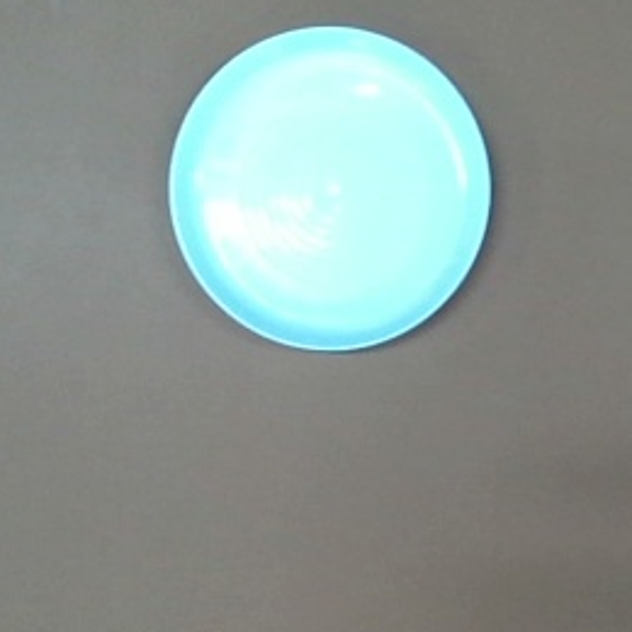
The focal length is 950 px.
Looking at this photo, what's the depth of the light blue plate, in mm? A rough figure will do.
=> 557 mm
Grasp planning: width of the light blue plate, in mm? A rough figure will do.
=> 185 mm
